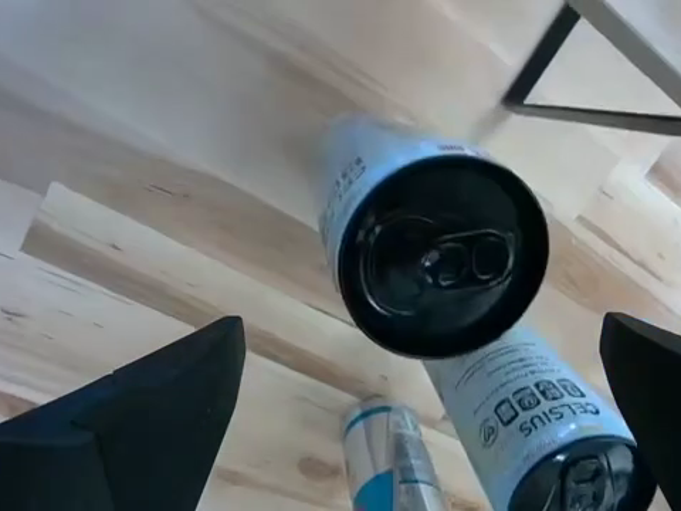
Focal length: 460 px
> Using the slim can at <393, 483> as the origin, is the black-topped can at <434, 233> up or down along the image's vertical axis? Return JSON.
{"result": "up"}
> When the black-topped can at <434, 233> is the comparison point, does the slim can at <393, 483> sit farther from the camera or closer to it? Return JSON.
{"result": "farther"}
